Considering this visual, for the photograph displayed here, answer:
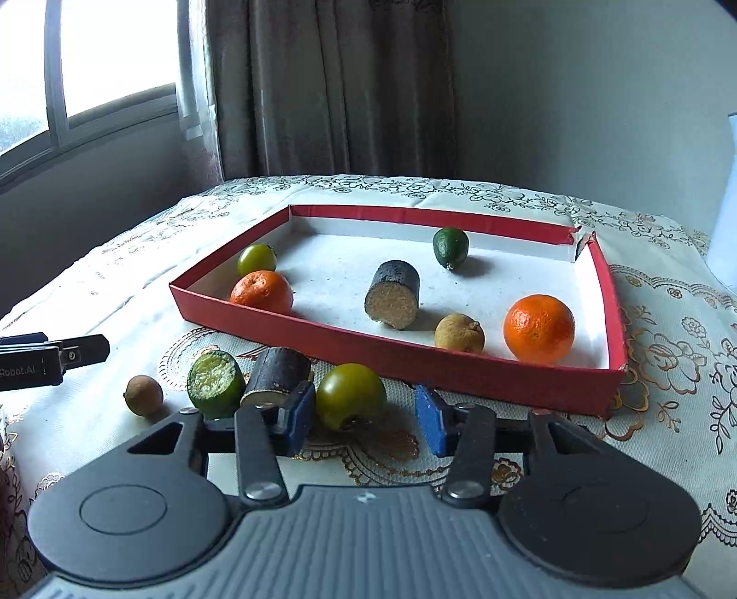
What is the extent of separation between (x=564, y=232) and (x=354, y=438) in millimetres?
257

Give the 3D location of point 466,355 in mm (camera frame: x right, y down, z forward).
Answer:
(48, 23, 156)

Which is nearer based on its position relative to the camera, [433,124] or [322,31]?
[322,31]

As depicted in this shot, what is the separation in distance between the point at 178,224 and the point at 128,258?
0.12m

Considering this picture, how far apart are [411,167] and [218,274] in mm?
1000

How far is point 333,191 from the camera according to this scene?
50.4 centimetres

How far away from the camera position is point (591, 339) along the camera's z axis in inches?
7.69

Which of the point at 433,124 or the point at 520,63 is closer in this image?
the point at 520,63

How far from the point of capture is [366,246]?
33.5cm

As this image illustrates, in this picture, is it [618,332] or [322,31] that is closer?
[618,332]

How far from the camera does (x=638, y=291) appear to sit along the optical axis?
0.24 meters

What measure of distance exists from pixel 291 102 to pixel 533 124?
73.4 cm

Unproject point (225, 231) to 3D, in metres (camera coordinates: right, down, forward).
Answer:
(-0.182, -0.097, 0.417)

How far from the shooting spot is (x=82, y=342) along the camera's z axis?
158mm

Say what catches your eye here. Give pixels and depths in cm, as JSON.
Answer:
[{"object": "red tray", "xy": [414, 363], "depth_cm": 17.3}, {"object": "cut green fruit", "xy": [216, 383], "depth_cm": 15.9}, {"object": "small brown fruit", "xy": [143, 395], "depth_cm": 16.8}, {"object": "round green fruit", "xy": [349, 396], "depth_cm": 15.1}, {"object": "curtain", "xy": [322, 92], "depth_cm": 76.6}]

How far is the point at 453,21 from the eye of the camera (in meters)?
0.88

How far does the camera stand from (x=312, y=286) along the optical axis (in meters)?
0.28

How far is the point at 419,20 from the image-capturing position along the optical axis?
863 mm
